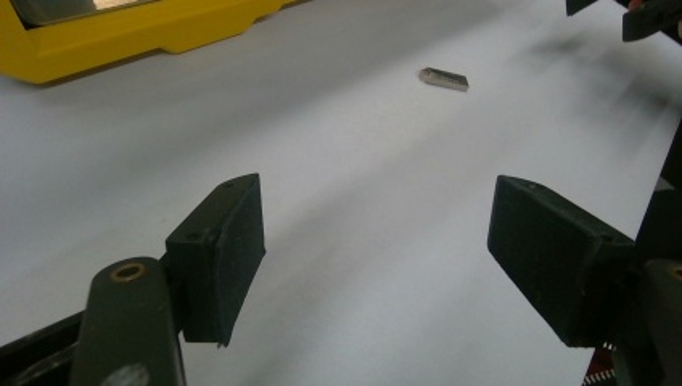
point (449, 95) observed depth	25.0 centimetres
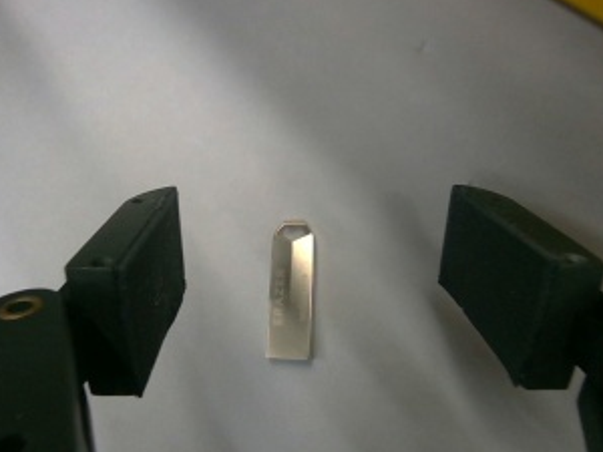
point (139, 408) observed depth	12.0 centimetres
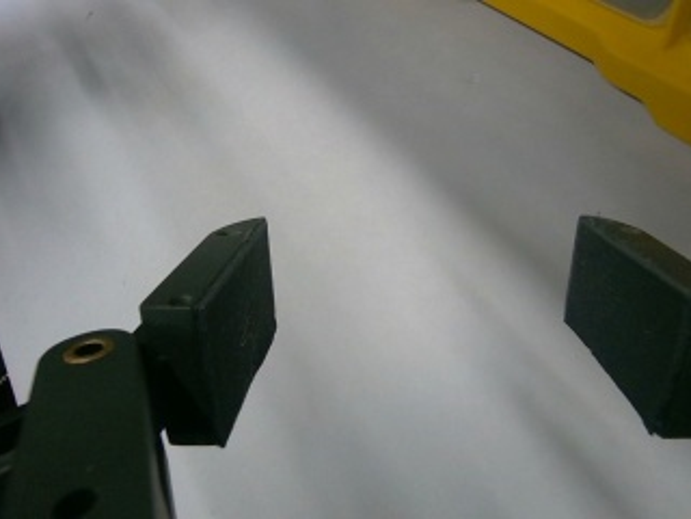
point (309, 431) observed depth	16.4 centimetres
